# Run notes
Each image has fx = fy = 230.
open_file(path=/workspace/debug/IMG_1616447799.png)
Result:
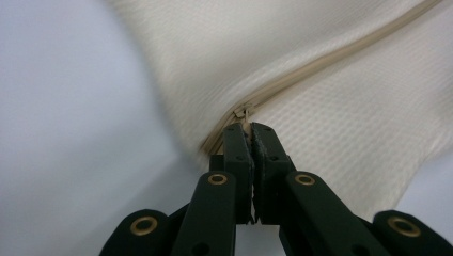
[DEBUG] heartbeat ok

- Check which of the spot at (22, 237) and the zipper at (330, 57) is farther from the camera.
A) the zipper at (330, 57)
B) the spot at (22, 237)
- A
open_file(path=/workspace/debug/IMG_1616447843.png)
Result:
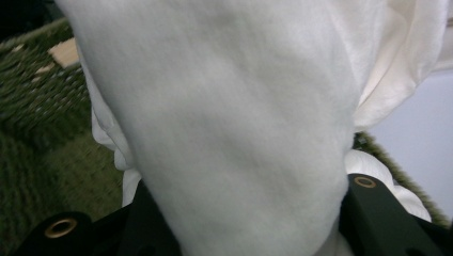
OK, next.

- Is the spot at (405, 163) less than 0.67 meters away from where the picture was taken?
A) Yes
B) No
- A
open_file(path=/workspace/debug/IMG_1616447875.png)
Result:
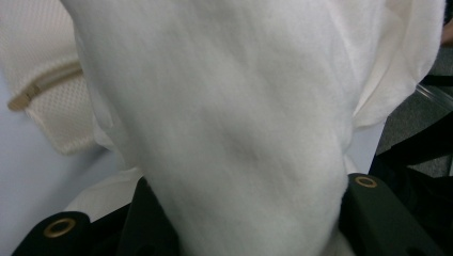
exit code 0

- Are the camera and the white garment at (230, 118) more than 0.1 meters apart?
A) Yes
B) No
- B
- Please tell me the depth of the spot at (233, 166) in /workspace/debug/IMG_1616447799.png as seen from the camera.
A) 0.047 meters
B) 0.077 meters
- B
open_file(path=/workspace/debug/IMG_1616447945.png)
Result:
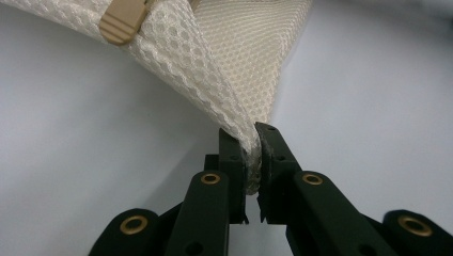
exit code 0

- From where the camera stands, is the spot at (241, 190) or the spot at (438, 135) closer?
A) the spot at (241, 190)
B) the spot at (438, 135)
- A
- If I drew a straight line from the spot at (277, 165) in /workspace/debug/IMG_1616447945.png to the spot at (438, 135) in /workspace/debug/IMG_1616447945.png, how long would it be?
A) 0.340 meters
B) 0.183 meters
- B
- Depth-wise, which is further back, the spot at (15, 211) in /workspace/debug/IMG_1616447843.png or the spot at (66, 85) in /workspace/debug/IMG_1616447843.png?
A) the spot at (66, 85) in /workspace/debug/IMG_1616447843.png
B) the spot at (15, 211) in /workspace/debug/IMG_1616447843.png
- A
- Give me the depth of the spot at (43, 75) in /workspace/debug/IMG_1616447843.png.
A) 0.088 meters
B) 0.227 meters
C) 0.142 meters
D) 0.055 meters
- B
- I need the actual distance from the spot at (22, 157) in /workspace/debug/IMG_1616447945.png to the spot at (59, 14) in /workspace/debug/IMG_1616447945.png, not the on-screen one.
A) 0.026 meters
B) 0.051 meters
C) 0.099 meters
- C
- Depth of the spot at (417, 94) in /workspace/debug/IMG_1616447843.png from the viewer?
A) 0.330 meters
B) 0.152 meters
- A
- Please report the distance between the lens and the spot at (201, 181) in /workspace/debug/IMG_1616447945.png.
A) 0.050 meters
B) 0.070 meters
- B
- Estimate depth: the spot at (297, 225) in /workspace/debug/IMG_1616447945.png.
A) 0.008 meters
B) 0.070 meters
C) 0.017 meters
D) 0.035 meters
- B
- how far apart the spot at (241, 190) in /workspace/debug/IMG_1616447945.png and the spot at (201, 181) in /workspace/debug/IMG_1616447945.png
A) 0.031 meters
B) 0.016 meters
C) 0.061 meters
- B
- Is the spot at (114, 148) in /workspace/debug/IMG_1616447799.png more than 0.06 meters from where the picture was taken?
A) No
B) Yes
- B
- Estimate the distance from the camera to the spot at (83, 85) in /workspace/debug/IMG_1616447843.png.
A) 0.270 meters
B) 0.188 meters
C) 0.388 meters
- A
